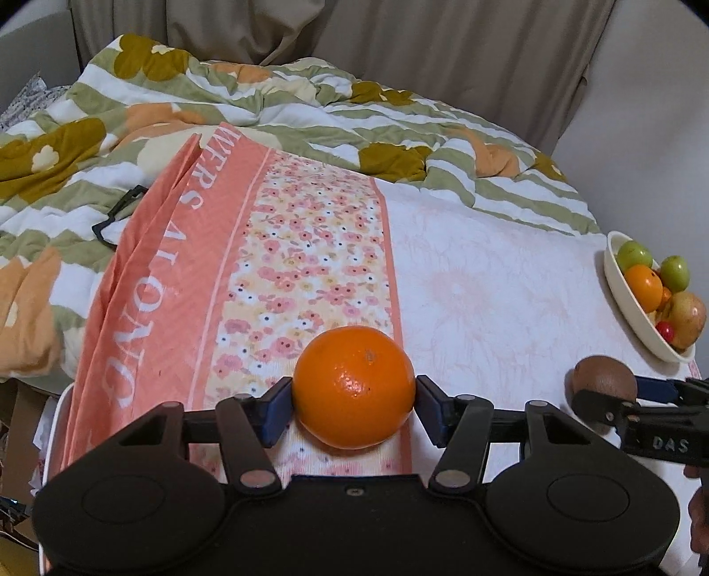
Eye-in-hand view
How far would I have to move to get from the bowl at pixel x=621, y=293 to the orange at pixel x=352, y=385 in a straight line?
About 32.6 cm.
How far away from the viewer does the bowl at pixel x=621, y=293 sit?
About 27.1 cm.
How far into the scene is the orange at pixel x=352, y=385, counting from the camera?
About 12.6 cm.
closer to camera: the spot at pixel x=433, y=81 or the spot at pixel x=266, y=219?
The spot at pixel x=266, y=219.
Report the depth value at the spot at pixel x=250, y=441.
About 7.8 cm.
